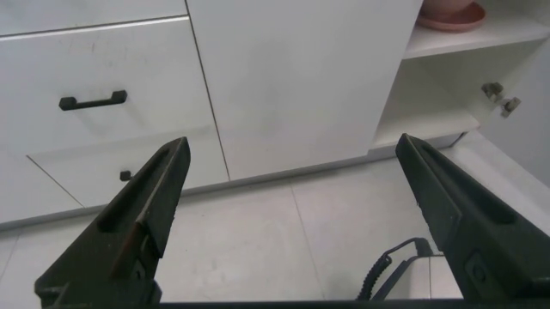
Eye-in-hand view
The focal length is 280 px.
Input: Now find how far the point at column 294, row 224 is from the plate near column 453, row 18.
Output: 0.618 metres
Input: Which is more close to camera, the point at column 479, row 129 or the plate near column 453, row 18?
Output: the plate near column 453, row 18
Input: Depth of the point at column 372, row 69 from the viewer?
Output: 0.550 metres
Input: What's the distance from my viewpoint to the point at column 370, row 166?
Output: 0.882 metres
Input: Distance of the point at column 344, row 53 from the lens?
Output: 0.506 metres
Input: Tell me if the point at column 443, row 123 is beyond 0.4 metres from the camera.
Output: yes
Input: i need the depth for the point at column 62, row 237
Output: 0.734 metres
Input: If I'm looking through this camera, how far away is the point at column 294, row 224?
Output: 0.763 metres
